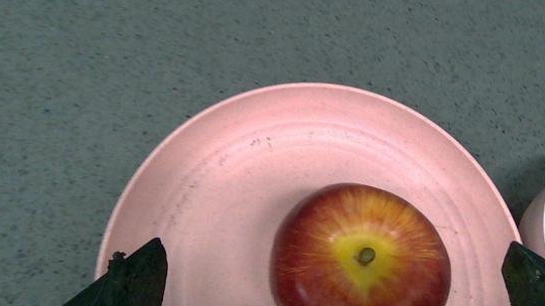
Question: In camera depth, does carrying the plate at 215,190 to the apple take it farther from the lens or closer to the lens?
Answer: Closer.

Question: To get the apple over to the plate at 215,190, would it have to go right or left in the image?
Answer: Left.

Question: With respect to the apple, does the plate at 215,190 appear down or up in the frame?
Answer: Up.

